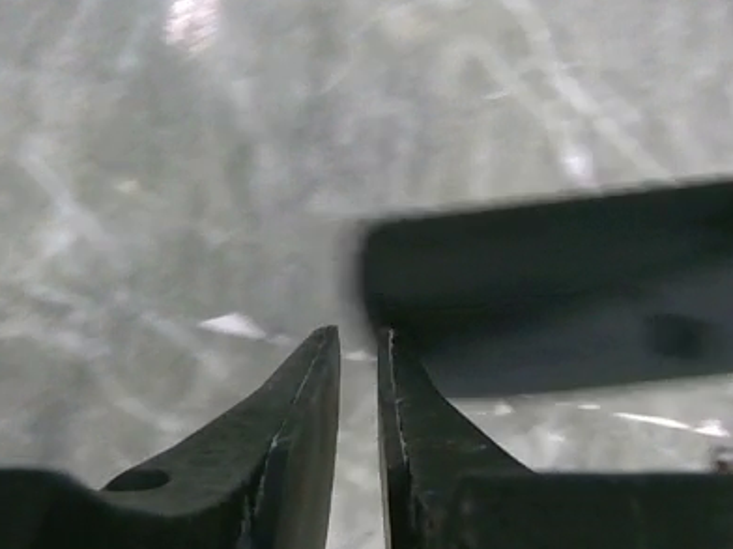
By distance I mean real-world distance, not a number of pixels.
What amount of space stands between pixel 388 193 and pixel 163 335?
10.5cm

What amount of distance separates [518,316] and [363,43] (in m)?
0.18

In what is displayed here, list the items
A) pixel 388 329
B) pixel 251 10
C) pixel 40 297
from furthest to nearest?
pixel 251 10
pixel 40 297
pixel 388 329

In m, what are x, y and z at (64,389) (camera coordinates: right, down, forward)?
(-0.100, 0.038, 0.246)

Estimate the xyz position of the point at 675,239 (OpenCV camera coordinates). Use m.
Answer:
(0.055, -0.006, 0.128)

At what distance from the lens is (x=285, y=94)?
0.28 m

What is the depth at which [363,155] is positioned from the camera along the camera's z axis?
293mm

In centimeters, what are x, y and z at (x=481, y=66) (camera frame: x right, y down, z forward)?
(5.0, -9.1, 31.7)

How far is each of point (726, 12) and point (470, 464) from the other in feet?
1.32

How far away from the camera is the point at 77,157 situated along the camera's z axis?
0.792 feet

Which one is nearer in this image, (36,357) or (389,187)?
(36,357)

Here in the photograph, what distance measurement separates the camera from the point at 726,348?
136 millimetres

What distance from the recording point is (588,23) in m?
0.35

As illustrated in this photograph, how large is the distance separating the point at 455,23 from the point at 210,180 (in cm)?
12.7

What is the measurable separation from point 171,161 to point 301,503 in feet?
0.60

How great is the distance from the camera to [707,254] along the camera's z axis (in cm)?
12.7

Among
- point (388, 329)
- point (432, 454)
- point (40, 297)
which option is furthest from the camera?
point (40, 297)

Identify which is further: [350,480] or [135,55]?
[350,480]

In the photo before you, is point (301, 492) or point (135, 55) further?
point (135, 55)

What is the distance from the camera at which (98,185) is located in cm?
24.5

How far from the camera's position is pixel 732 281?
127 millimetres

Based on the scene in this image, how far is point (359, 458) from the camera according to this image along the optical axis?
0.31 metres

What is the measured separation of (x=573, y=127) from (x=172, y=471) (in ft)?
1.01
